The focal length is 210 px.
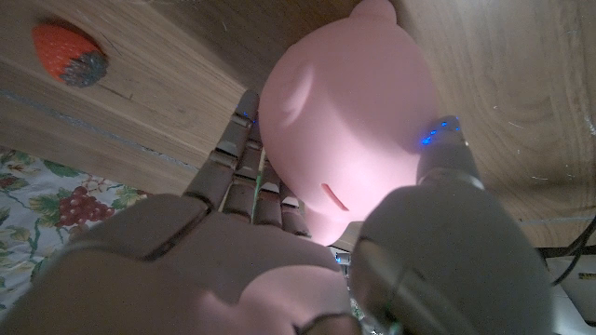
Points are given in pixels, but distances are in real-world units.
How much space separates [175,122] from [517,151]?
12.91 inches

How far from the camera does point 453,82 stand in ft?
0.480

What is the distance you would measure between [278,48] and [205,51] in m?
0.055

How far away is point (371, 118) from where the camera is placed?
3.31 inches

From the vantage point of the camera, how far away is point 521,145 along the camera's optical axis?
18.3cm

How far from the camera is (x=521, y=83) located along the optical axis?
0.141 meters

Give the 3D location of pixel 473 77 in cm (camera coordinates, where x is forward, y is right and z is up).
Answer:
(14.2, 11.7, 6.1)

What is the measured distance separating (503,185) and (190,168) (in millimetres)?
379

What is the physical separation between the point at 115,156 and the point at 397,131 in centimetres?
35.1

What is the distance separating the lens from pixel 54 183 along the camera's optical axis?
1.128 ft

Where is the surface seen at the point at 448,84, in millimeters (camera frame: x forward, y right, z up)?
(148, 104, 60)

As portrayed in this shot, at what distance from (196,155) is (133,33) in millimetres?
131

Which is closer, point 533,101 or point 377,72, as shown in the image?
point 377,72

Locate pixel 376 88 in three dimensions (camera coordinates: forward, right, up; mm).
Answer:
(84, 30, 32)

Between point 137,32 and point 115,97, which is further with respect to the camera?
point 115,97

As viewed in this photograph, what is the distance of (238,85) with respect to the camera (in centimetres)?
17.0

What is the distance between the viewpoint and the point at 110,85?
0.186 m

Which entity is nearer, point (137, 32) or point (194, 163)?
point (137, 32)

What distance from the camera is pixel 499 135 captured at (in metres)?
0.177

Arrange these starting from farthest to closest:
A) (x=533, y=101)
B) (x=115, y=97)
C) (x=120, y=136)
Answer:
(x=120, y=136), (x=115, y=97), (x=533, y=101)

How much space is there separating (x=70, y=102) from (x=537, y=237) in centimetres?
62.4

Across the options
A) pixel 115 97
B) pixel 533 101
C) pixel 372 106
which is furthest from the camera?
pixel 115 97

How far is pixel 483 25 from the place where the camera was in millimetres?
119
